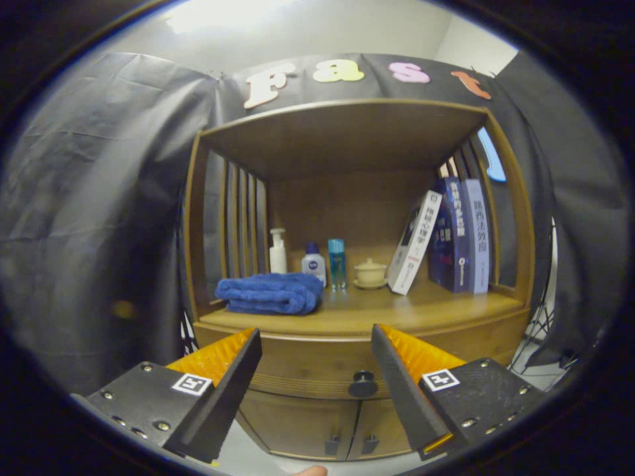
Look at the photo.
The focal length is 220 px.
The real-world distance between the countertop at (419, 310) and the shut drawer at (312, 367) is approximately 7.6 in.
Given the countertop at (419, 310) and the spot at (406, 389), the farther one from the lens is the countertop at (419, 310).
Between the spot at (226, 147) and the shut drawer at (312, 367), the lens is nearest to the shut drawer at (312, 367).
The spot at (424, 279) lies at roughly 21.3 in from the camera.
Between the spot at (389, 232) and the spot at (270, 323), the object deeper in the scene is the spot at (389, 232).
